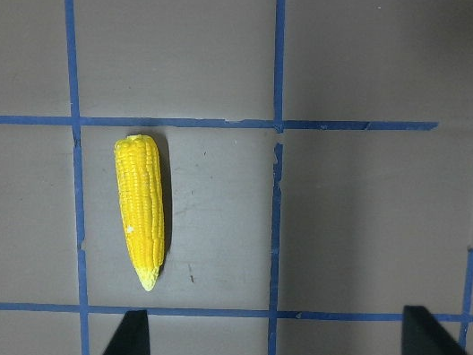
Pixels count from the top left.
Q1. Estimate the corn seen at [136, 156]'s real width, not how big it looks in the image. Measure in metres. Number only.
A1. 0.047

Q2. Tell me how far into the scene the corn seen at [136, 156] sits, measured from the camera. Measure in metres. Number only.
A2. 0.456

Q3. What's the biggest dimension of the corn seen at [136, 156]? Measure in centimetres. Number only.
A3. 18.5

